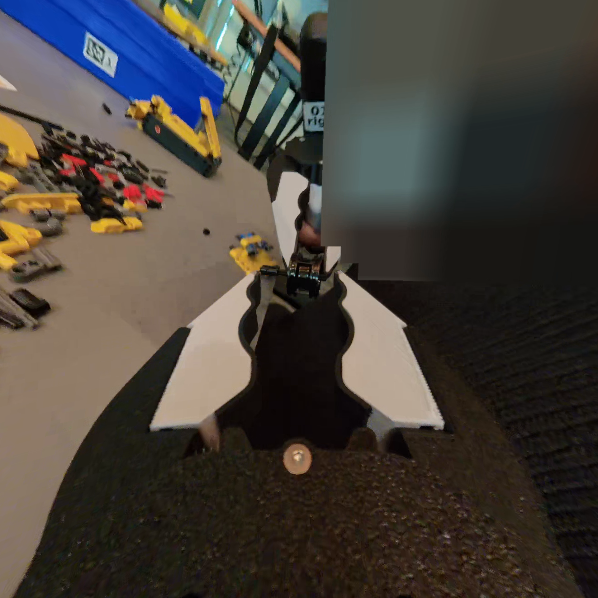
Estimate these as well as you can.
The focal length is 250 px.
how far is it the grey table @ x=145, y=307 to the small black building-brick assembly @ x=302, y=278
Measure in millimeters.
113

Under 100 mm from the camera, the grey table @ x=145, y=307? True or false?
false

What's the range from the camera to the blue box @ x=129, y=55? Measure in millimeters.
375

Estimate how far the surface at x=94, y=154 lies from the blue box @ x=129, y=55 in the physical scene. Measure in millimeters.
261

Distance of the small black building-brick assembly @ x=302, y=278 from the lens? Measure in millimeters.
161

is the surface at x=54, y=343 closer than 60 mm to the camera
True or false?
false

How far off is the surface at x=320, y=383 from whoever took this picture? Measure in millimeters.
207

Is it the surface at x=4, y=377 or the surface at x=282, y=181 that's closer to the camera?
surface at x=4, y=377

